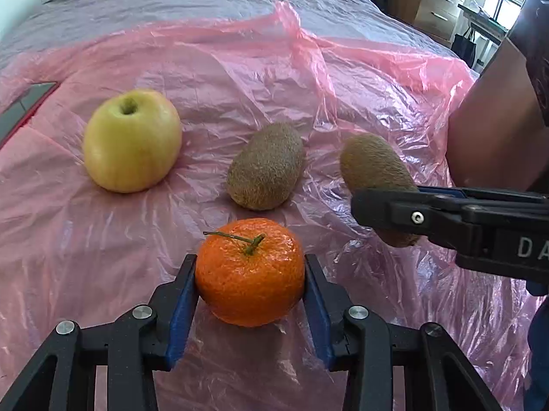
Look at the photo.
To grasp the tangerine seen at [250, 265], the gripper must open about 4.3 centimeters.
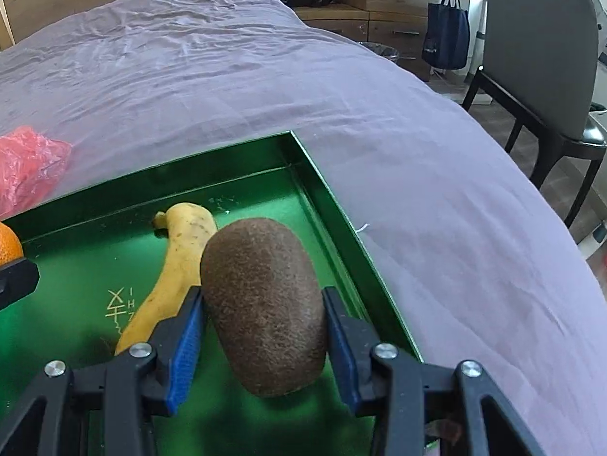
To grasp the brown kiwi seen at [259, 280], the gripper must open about 4.1 centimeters.
